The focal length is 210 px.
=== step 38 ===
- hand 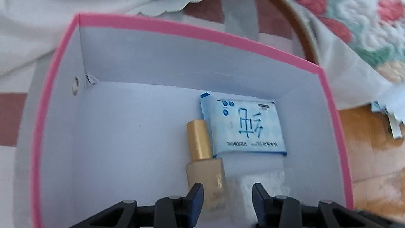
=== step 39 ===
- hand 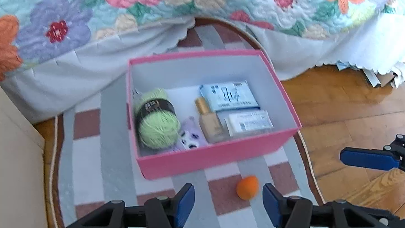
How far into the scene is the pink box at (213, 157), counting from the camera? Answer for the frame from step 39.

35.3 centimetres

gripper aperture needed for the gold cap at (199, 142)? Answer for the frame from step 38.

2.4 centimetres

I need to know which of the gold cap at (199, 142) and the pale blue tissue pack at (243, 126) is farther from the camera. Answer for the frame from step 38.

the pale blue tissue pack

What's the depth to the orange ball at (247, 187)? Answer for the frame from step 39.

37.0 centimetres

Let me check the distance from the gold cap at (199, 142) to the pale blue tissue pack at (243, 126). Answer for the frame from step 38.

6.8 centimetres

